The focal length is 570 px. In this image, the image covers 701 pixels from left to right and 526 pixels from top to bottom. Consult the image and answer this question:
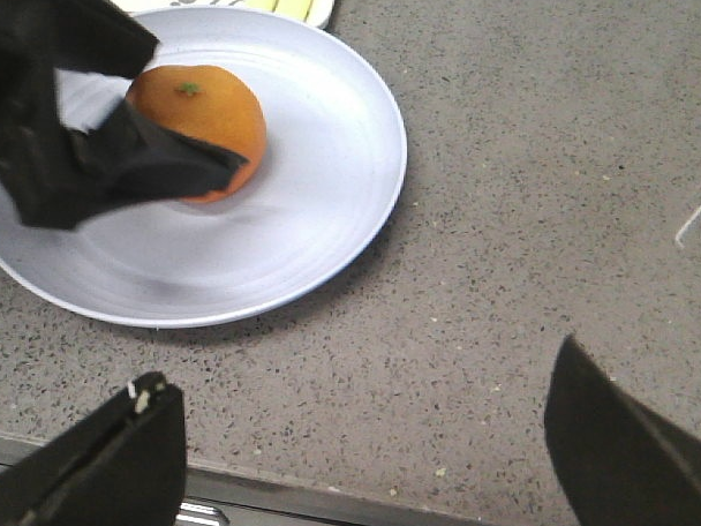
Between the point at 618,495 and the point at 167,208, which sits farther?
the point at 167,208

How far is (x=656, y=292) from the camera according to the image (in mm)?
306

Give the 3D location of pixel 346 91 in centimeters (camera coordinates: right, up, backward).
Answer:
(-0.2, 10.6, -35.0)

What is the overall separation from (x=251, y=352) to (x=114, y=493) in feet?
0.61

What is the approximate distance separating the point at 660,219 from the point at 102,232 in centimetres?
31.5

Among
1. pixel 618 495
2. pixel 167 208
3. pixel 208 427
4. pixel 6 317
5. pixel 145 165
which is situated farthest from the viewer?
pixel 167 208

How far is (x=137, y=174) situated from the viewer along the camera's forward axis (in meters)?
0.21

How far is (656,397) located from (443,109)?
0.690 ft

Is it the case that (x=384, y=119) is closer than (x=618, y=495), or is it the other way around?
(x=618, y=495)

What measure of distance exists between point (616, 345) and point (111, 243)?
265mm

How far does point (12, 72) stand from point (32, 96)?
0.01 meters

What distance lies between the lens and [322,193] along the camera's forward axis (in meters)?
0.32

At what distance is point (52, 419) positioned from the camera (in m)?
0.25

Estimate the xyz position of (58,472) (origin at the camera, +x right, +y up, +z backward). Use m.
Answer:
(-0.040, -0.028, -0.078)

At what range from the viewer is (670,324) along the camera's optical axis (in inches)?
11.65

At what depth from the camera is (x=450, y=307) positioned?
29.3cm

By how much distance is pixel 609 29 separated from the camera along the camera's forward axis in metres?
0.43

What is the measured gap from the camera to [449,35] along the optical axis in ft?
1.35

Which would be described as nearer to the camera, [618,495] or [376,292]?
[618,495]

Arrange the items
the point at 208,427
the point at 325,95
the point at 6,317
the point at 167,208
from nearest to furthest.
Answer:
the point at 208,427 < the point at 6,317 < the point at 167,208 < the point at 325,95

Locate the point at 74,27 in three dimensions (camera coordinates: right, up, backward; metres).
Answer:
(-0.131, 0.112, -0.270)

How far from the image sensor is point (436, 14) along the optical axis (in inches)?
16.73
